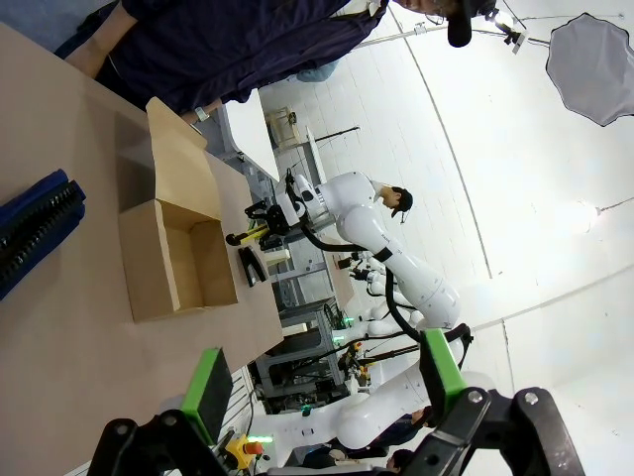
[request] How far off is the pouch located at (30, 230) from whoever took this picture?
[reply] 0.28 m.
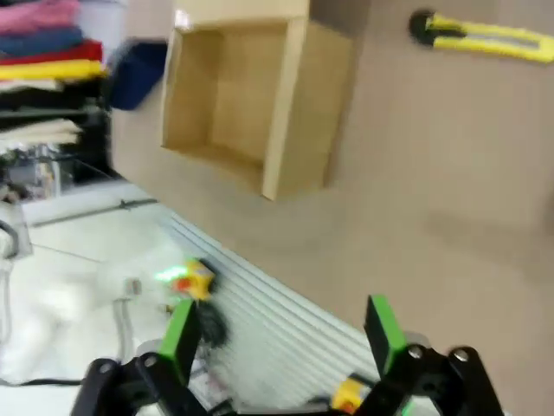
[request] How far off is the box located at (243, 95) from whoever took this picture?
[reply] 0.43 m.
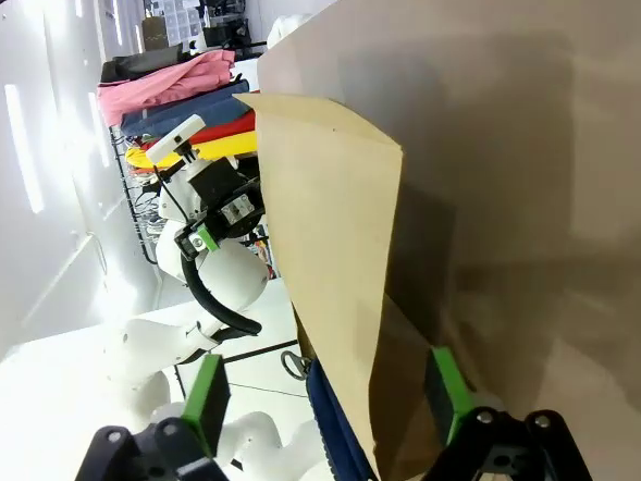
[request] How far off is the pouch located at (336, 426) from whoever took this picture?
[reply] 0.32 m.
